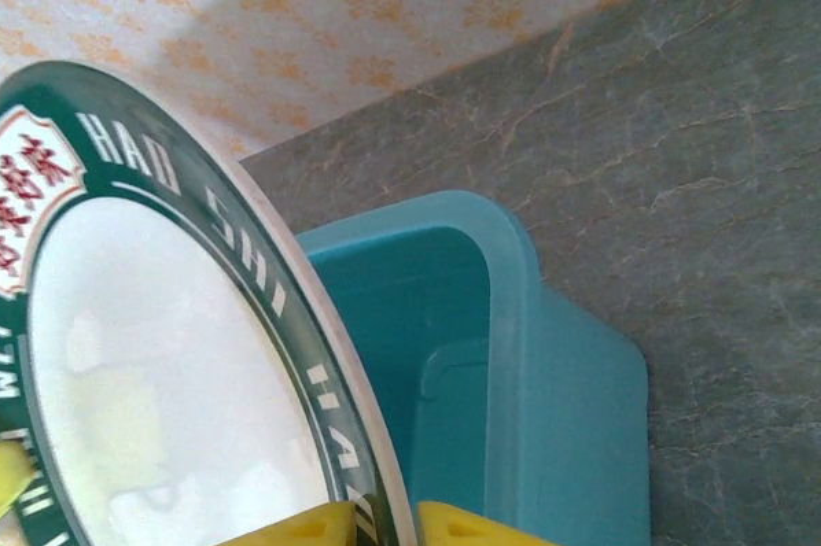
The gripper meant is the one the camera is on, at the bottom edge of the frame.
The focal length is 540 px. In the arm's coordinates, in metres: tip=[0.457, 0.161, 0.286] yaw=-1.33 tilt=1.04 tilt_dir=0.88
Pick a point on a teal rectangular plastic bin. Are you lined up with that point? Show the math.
Teal rectangular plastic bin: at (511, 397)
Where the gripper would land if lowered vertically: (761, 506)
Offset right in the picture ≈ -0.024 m
Offset up in the picture ≈ 0.036 m
Picture right, in the arm's axes = (cos(yaw), sin(yaw)) = (cos(-1.33), sin(-1.33)) = (0.238, -0.971)
Picture up, in the arm's axes = (-sin(yaw), cos(yaw)) = (0.971, 0.238)
Move = offset right * picture right + offset up * picture up = -0.024 * (0.238, -0.971) + 0.036 * (0.971, 0.238) = (0.029, 0.032) m
Target = tip + move = (0.457, 0.161) + (0.029, 0.032) = (0.486, 0.193) m
Distance to move = sqrt(0.029^2 + 0.032^2) = 0.043 m
Lined up (within 0.02 m)? 0.043 >= 0.02, so no
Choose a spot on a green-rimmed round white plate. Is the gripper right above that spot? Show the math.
Green-rimmed round white plate: at (159, 346)
Where the gripper would land if lowered vertically: (761, 506)
Offset right in the picture ≈ -0.066 m
Offset up in the picture ≈ 0.042 m
Picture right, in the arm's axes = (cos(yaw), sin(yaw)) = (cos(-1.33), sin(-1.33)) = (0.238, -0.971)
Picture up, in the arm's axes = (-sin(yaw), cos(yaw)) = (0.971, 0.238)
Move = offset right * picture right + offset up * picture up = -0.066 * (0.238, -0.971) + 0.042 * (0.971, 0.238) = (0.025, 0.074) m
Target = tip + move = (0.457, 0.161) + (0.025, 0.074) = (0.482, 0.235) m
Distance to move = sqrt(0.025^2 + 0.074^2) = 0.078 m
Lined up (within 0.02 m)? 0.078 >= 0.02, so no
